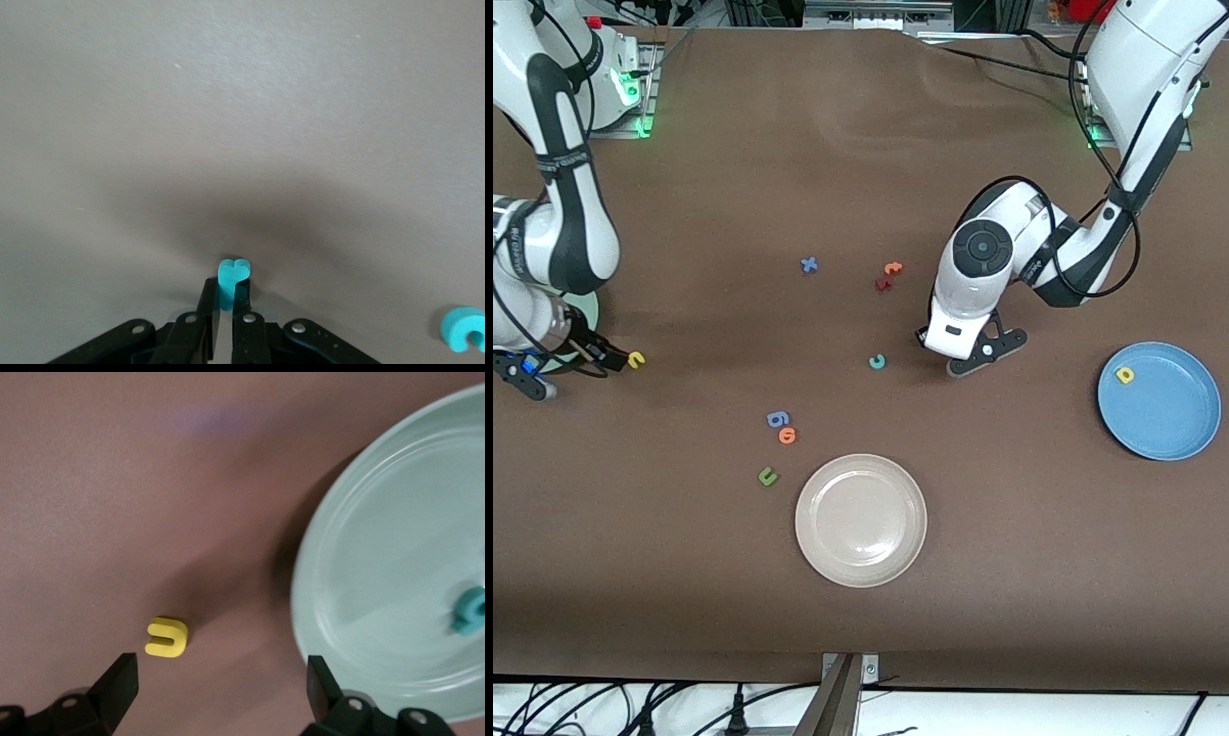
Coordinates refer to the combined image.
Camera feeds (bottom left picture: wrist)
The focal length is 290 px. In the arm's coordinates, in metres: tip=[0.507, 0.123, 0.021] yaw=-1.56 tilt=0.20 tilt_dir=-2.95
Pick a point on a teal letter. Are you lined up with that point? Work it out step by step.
Teal letter: at (471, 611)
Where the gripper would land: (225, 633)
Error right in the image ≈ 0.156 m
Error up in the image ≈ 0.014 m
Image right, in the arm's axes = (cos(yaw), sin(yaw)) = (cos(-1.56), sin(-1.56)) = (0.011, -1.000)
Image up, in the arm's axes = (-sin(yaw), cos(yaw)) = (1.000, 0.011)
Move = error right × image right + error up × image up = 0.156 × (0.011, -1.000) + 0.014 × (1.000, 0.011) = (0.016, -0.156) m
Target = tip + move = (0.507, 0.123) + (0.016, -0.156) = (0.523, -0.033) m
Distance to move = √(0.016² + (-0.156)²) = 0.157 m
Lined up (within 0.02 m)? 0.157 ≥ 0.02, so no
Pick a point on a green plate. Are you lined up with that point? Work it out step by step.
Green plate: at (380, 561)
Where the gripper would land: (225, 633)
Error right in the image ≈ 0.094 m
Error up in the image ≈ 0.049 m
Image right, in the arm's axes = (cos(yaw), sin(yaw)) = (cos(-1.56), sin(-1.56)) = (0.011, -1.000)
Image up, in the arm's axes = (-sin(yaw), cos(yaw)) = (1.000, 0.011)
Move = error right × image right + error up × image up = 0.094 × (0.011, -1.000) + 0.049 × (1.000, 0.011) = (0.050, -0.093) m
Target = tip + move = (0.507, 0.123) + (0.050, -0.093) = (0.557, 0.030) m
Distance to move = √(0.050² + (-0.093)²) = 0.106 m
Lined up (within 0.02 m)? 0.106 ≥ 0.02, so no
